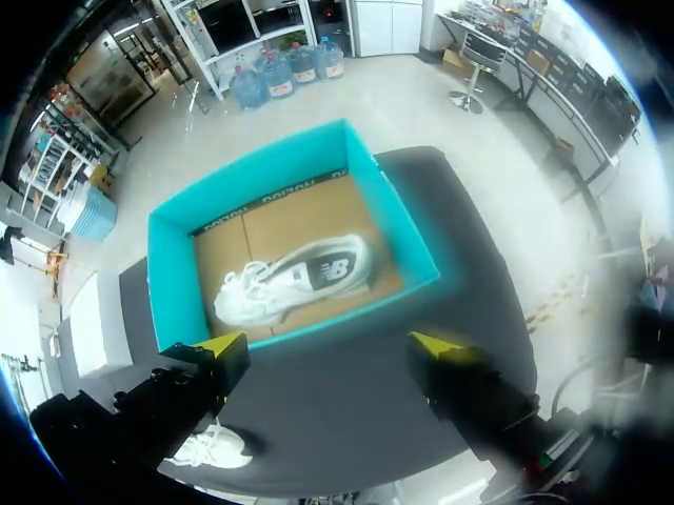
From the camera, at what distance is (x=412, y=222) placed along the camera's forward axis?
0.830 feet

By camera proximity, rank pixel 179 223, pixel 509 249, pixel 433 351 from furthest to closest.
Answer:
pixel 509 249 > pixel 179 223 > pixel 433 351

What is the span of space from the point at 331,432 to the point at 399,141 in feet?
5.452

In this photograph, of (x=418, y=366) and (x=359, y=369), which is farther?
(x=359, y=369)

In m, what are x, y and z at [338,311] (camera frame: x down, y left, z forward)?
(0.098, -0.014, 0.377)

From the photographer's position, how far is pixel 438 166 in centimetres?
43.9

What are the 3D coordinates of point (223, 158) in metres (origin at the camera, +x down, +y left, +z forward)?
(-0.797, 0.879, 1.560)

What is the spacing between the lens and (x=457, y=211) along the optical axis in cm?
40.5

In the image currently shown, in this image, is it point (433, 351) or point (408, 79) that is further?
point (408, 79)

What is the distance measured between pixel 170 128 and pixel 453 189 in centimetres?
311.0

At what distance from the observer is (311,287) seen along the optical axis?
30.6 cm

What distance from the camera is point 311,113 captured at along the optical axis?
158.3 cm

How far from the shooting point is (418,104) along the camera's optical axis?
4.952 feet

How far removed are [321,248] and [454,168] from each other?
56.34 inches

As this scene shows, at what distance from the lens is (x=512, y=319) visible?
0.330 meters

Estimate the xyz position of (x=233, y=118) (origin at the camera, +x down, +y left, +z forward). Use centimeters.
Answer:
(-132.7, 94.4, 171.2)

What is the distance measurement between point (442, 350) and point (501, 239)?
1.489m

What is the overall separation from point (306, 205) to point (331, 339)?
26.3 cm

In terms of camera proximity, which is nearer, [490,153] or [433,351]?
[433,351]

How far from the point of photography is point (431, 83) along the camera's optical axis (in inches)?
63.05

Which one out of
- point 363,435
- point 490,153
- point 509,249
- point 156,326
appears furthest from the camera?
point 490,153

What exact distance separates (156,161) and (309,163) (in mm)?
2516

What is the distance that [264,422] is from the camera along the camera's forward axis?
1.102 ft
